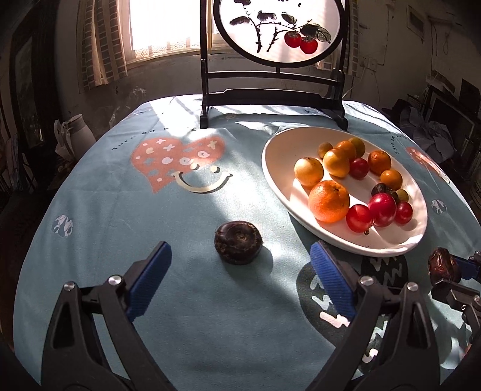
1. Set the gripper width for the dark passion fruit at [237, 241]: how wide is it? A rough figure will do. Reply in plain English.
The dark passion fruit at [237, 241] has a width of 4 cm.
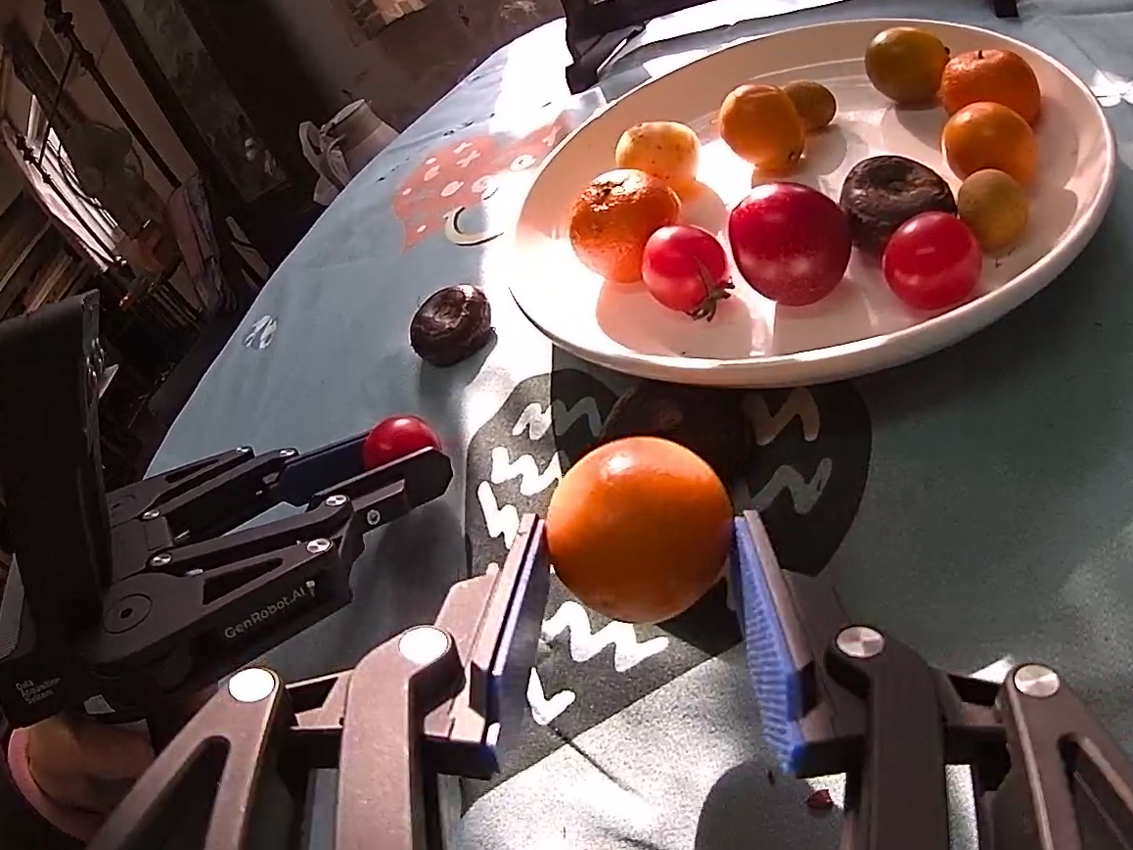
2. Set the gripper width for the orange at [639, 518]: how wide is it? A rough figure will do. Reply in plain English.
The orange at [639, 518] has a width of 4 cm.
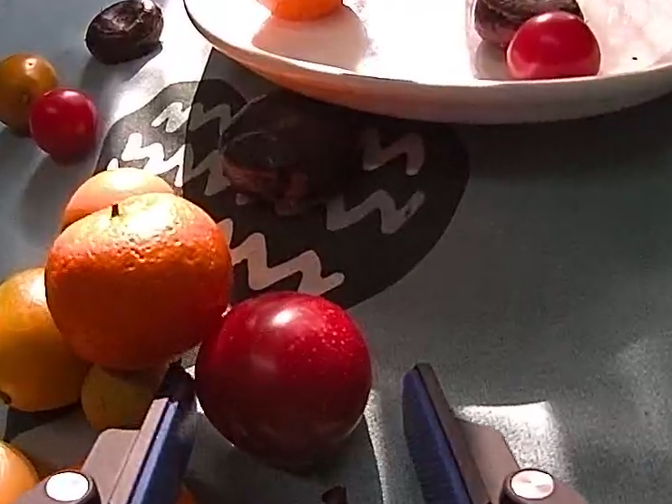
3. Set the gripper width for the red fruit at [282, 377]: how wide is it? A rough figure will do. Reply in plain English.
The red fruit at [282, 377] has a width of 4 cm.
